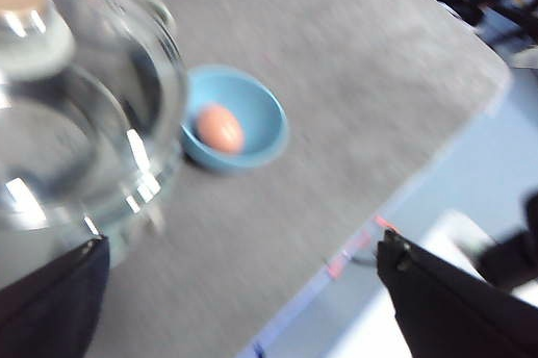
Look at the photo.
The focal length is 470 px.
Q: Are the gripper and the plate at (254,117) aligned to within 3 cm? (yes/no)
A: no
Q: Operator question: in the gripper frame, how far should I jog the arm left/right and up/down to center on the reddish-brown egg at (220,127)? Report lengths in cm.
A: left 2.5 cm; down 7.2 cm
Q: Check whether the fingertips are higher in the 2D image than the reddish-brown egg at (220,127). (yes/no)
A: no
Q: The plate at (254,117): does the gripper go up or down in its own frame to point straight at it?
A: down
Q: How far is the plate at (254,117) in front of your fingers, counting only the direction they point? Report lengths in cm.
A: 38.1 cm
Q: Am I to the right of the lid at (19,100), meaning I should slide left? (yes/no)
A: yes
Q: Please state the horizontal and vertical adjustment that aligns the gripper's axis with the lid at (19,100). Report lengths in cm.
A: left 19.5 cm; down 3.0 cm
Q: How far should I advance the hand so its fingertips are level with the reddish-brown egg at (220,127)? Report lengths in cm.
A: 34.3 cm
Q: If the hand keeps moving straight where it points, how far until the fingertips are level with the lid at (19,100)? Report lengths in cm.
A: 28.6 cm
